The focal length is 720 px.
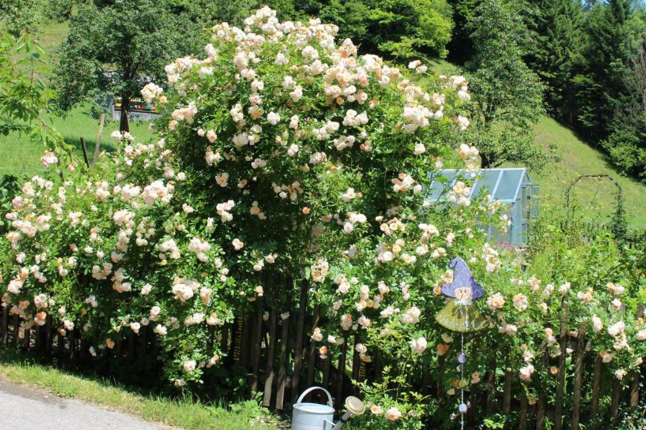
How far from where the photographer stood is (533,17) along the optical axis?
6309 centimetres

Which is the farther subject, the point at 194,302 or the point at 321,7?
the point at 321,7

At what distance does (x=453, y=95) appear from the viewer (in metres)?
6.02

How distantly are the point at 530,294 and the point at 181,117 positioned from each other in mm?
3001

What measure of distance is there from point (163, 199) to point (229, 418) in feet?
5.73

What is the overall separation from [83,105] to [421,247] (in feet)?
78.7

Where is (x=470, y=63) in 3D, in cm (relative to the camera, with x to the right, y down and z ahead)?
(637, -653, 3079)

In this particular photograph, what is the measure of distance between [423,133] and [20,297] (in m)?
3.74

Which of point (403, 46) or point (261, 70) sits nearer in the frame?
point (261, 70)

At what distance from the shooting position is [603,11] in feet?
198

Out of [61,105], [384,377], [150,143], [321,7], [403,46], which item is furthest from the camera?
[321,7]

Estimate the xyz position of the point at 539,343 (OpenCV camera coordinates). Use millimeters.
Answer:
(1533, 907, 5057)

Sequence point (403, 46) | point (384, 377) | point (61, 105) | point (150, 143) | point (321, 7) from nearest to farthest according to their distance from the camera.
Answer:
point (384, 377)
point (150, 143)
point (61, 105)
point (403, 46)
point (321, 7)

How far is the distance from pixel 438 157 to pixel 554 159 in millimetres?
22069

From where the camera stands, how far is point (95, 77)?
84.6 ft

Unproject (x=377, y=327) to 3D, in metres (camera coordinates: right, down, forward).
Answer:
(0.40, 0.82, 5.28)

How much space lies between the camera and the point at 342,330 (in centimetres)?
553

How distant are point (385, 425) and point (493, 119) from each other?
913 inches

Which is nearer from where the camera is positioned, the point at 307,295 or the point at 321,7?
the point at 307,295

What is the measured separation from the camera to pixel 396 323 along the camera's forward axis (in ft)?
16.9

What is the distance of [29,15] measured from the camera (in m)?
27.1

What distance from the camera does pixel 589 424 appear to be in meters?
5.06

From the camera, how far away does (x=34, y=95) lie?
25.1ft
